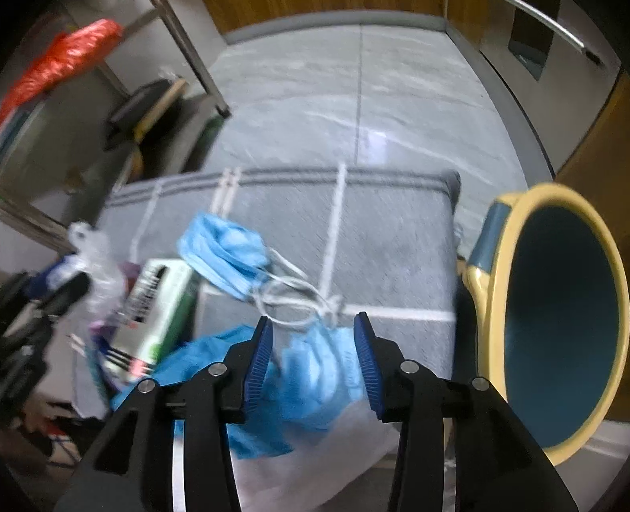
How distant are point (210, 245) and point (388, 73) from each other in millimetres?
808

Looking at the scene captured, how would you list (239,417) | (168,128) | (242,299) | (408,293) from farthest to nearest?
(168,128) > (242,299) > (408,293) > (239,417)

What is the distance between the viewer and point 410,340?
0.168 m

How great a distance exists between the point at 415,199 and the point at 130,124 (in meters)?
0.630

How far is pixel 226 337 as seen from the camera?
17.8 cm

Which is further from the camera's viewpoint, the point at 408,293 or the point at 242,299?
the point at 242,299

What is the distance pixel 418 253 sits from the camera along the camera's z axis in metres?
0.188

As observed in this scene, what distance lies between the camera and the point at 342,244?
8.00 inches

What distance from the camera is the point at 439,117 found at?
0.522 metres

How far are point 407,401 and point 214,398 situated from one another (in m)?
0.060

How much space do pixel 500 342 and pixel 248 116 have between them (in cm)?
78.6

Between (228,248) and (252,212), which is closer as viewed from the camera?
(228,248)

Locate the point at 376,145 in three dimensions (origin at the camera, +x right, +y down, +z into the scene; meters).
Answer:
(0.143, -0.259, 0.521)

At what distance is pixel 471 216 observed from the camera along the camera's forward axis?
0.424 meters

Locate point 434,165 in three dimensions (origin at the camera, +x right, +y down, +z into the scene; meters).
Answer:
(0.266, -0.203, 0.476)

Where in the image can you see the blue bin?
(562,317)

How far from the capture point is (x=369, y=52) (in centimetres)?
69.4

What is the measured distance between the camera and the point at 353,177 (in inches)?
8.75

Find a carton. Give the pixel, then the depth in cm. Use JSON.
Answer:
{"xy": [158, 313], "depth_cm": 17.5}
